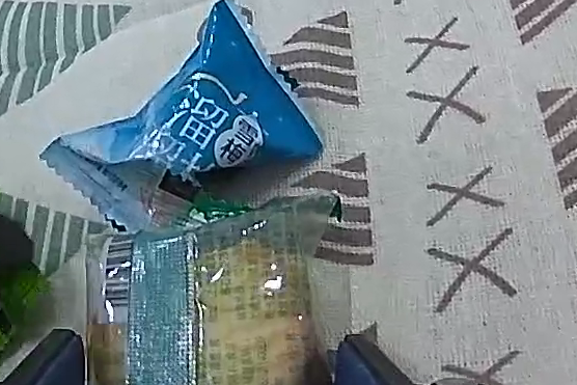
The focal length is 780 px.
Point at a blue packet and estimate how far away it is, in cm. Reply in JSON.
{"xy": [197, 128], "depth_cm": 18.3}
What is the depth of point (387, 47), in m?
0.198
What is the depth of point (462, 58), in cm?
18.5
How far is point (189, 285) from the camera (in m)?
0.138
